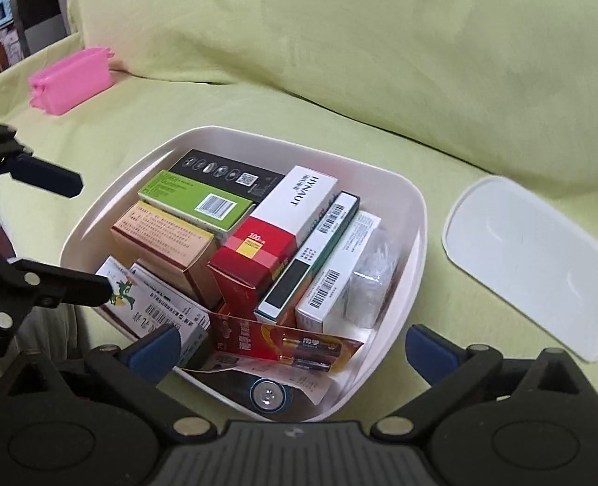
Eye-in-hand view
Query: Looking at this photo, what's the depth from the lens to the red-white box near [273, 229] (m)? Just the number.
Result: 0.278
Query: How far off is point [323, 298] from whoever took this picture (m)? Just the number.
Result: 0.272
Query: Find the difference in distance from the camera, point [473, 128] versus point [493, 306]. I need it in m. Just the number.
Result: 0.124
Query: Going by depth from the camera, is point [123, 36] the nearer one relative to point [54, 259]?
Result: No.
